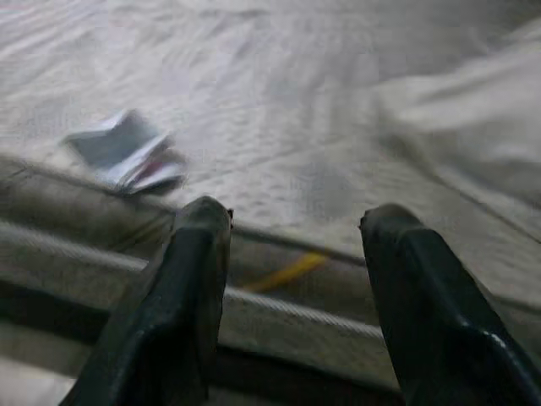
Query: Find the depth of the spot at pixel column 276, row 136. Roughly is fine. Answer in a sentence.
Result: Its depth is about 44 centimeters.
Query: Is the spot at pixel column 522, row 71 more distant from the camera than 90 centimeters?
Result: no
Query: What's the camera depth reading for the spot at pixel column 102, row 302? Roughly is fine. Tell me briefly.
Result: 39 centimeters or so.
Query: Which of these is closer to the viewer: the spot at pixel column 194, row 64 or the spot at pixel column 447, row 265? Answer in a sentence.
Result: It looks like the spot at pixel column 447, row 265 is nearer.
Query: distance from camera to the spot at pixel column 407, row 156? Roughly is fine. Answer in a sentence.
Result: It's about 40 centimeters away.
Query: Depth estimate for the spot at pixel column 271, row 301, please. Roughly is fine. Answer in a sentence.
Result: That's 33 centimeters.
